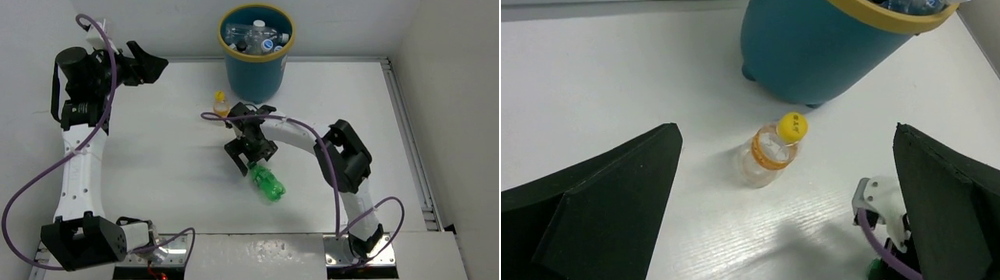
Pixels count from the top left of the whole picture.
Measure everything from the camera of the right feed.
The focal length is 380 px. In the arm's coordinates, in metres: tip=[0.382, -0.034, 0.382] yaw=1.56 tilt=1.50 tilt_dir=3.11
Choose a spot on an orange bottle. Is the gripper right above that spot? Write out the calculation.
Orange bottle: at (768, 154)
Where the gripper would land: (681, 276)
Offset right in the image ≈ 0.071 m
Offset up in the image ≈ 0.124 m
Image right, in the arm's axes = (cos(yaw), sin(yaw)) = (cos(1.56), sin(1.56)) = (0.011, 1.000)
Image up, in the arm's axes = (-sin(yaw), cos(yaw)) = (-1.000, 0.011)
Move = offset right * image right + offset up * image up = 0.071 * (0.011, 1.000) + 0.124 * (-1.000, 0.011) = (-0.123, 0.072) m
Target = tip + move = (0.382, -0.034) + (-0.123, 0.072) = (0.259, 0.038) m
Distance to move = sqrt((-0.123)^2 + 0.072^2) = 0.143 m
Lined up (within 0.02 m)? 0.143 >= 0.02, so no
